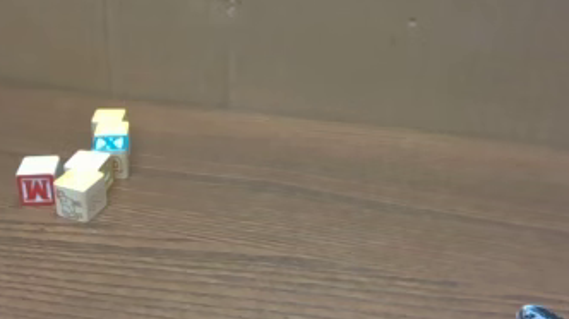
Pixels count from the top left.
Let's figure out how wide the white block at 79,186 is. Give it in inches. Approximately 1.5 inches.
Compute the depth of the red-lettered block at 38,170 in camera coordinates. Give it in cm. 45.4 centimeters or so.
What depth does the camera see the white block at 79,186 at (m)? The camera is 0.434 meters from the white block at 79,186.
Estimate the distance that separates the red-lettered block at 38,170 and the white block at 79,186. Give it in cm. That's roughly 4.5 centimeters.
